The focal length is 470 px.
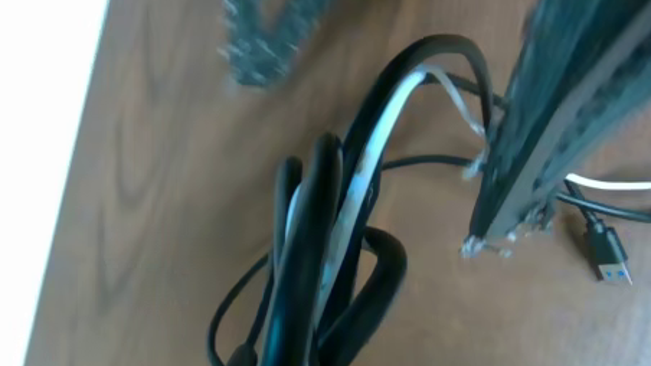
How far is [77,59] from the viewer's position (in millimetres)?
471

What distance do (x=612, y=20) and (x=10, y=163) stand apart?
486 mm

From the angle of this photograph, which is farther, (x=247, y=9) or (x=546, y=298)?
(x=546, y=298)

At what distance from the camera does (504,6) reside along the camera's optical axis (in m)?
0.307

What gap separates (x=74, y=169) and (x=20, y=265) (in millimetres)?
109

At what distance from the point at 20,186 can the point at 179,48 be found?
205mm

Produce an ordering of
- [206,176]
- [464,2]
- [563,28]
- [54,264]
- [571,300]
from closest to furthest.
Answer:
1. [563,28]
2. [571,300]
3. [464,2]
4. [206,176]
5. [54,264]

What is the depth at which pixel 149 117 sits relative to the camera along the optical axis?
429 millimetres

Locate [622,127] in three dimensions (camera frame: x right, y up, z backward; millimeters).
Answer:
(160, 30, -266)

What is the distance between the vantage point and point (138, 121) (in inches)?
17.09

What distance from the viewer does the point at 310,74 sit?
360 mm

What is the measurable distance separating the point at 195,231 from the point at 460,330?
0.217m

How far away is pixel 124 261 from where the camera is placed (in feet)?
1.338

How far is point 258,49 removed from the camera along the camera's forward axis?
16.2 cm

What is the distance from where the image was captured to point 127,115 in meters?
0.443

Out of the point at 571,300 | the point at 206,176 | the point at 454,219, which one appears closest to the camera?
the point at 571,300

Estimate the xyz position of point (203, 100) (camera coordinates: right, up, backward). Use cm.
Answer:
(-10.6, 7.2, -40.3)

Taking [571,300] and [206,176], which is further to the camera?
[206,176]

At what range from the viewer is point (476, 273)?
0.924ft

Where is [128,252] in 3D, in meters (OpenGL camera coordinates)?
(-0.178, -0.063, -0.407)

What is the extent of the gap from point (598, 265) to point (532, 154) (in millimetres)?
200

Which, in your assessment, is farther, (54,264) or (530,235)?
(54,264)

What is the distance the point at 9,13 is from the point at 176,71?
0.523ft
